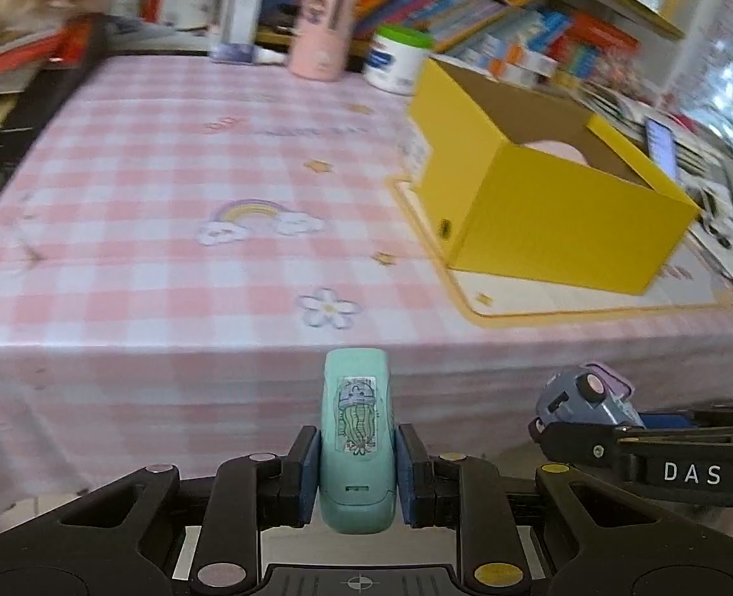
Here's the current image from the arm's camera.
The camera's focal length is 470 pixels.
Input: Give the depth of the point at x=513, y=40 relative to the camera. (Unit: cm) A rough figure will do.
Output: 85 cm
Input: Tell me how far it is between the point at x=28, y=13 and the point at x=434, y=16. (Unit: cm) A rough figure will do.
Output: 70 cm
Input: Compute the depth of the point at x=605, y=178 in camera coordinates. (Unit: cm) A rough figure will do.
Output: 33 cm
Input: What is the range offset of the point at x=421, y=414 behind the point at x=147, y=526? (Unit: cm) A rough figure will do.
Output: 30 cm
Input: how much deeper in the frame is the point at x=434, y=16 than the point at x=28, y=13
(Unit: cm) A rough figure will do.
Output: 36 cm
